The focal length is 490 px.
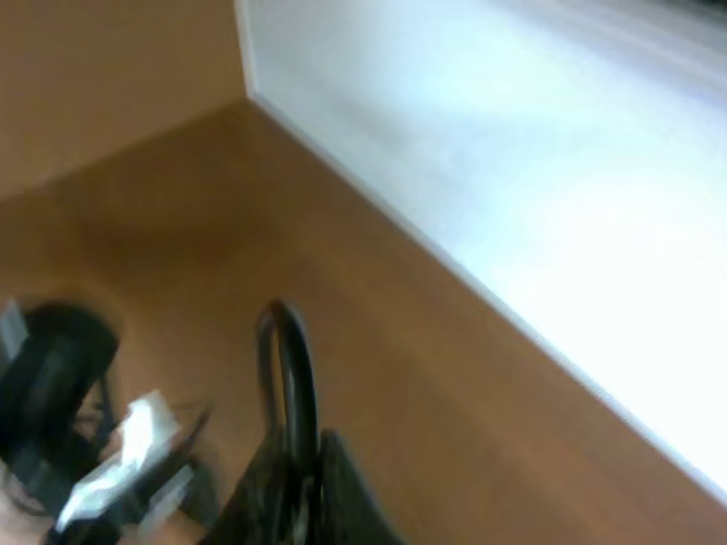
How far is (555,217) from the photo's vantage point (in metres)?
0.579

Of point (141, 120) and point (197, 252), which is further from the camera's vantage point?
point (141, 120)

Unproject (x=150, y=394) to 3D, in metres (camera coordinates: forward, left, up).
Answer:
(0.578, 0.261, -0.150)

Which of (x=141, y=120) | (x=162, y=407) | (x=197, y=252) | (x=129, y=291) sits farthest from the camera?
(x=141, y=120)

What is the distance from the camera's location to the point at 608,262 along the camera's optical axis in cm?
55.6

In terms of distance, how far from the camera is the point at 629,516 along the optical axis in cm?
54.7

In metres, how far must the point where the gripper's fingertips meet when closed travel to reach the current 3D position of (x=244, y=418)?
0.515

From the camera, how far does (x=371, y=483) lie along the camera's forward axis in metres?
0.542

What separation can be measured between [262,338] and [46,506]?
1.203 feet

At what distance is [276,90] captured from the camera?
913 mm

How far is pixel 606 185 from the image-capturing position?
20.05 inches

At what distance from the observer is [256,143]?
862 millimetres

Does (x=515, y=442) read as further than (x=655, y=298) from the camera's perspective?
Yes

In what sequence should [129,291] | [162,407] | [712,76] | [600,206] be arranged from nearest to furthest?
1. [712,76]
2. [600,206]
3. [162,407]
4. [129,291]

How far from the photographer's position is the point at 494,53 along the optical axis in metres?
0.527

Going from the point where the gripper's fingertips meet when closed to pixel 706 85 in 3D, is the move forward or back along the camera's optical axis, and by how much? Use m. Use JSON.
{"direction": "forward", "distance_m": 0.308}

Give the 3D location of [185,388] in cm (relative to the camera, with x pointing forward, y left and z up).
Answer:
(58.7, 22.0, -14.3)

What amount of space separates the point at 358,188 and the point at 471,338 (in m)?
0.309

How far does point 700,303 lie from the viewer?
498mm

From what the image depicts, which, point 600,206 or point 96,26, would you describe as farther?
point 96,26

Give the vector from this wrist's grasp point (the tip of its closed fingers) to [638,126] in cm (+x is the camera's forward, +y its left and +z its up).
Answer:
(36.1, -25.0, 16.3)

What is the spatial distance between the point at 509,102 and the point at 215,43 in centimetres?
54.7

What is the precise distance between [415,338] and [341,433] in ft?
0.525

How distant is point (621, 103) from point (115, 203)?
0.697 metres

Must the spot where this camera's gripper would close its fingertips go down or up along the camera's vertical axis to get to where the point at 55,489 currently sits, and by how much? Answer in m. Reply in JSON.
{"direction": "down", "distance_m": 0.098}

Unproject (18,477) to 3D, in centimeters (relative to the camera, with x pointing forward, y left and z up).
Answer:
(28.3, 21.5, -12.8)

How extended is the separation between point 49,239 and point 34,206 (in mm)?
86
